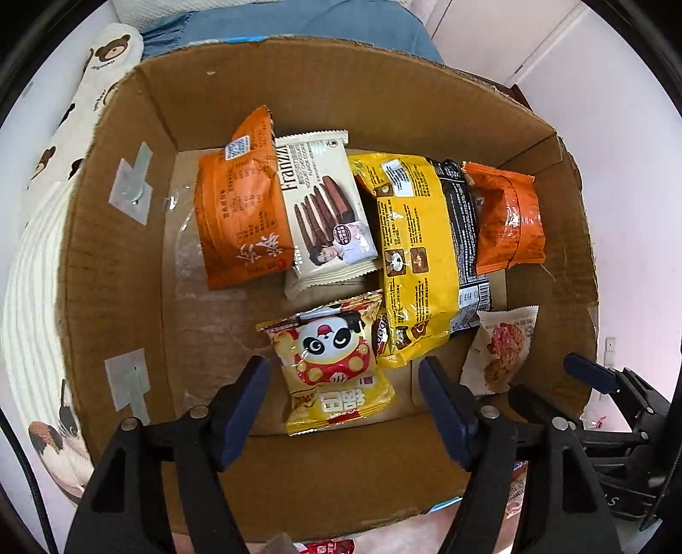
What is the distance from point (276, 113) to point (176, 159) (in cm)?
8.6

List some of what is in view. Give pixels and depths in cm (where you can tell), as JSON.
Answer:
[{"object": "long yellow-and-black bag", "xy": [417, 256], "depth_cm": 17.0}, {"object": "cream pack", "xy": [328, 205], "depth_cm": 16.6}, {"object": "open cardboard box", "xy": [115, 264]}, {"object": "yellow panda pack", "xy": [336, 371], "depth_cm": 15.6}]

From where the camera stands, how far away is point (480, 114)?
0.144 m

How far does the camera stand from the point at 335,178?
16.9 cm

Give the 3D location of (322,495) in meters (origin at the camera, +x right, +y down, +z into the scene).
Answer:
(-0.011, 0.109, 0.105)

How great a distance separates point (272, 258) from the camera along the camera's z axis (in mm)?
142

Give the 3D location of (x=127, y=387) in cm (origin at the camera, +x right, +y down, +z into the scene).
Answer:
(-11.5, 5.4, 9.7)

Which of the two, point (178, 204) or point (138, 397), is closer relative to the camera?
point (138, 397)

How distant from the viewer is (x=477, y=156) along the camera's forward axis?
200 millimetres

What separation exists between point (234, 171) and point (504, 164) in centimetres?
24.3

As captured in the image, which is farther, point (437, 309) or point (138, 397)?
point (437, 309)

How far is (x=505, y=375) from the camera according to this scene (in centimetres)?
18.3

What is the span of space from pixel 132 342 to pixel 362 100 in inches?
8.13

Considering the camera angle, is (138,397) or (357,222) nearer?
(138,397)

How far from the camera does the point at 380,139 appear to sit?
18.5 cm

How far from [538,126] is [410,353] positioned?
215 mm

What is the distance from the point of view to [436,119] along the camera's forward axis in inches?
6.22

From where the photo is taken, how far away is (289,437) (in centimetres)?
16.9
